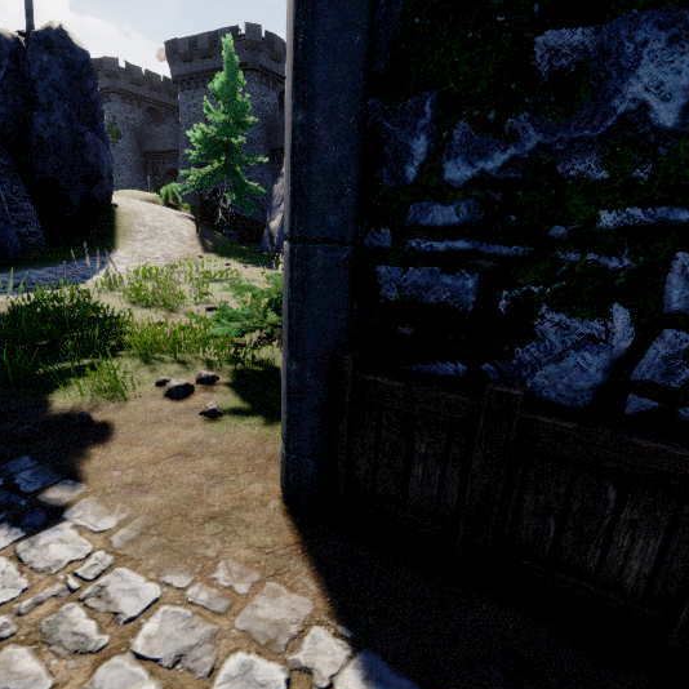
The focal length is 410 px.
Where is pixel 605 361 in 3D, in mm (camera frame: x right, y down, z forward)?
(1194, 86, 1948)

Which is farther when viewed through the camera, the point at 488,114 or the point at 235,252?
the point at 235,252

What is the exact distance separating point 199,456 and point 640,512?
9.72ft

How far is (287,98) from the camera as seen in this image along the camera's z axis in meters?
2.31

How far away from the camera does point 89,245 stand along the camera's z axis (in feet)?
60.9

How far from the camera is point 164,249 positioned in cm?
1806

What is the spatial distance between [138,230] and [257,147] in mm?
23328

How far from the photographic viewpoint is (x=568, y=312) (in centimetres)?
198

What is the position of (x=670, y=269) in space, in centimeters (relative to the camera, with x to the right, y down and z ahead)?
(133, -30, 178)

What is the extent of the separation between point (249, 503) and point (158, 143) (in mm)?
56680

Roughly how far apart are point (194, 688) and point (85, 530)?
1.31 m

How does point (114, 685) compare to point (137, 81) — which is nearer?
point (114, 685)

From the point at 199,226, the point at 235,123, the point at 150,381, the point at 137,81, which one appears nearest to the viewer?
the point at 150,381

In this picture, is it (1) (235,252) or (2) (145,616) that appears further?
(1) (235,252)

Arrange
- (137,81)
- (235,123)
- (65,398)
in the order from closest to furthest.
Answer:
(65,398) < (235,123) < (137,81)

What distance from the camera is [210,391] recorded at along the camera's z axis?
466cm

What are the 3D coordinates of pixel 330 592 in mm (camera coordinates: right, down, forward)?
(-78, 1350, 2156)

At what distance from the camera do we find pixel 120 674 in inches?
65.4

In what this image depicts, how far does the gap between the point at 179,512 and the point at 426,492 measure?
163cm

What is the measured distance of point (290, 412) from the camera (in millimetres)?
2620

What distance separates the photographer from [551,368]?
2.06 metres

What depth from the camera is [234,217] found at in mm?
29639

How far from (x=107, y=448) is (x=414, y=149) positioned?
127 inches
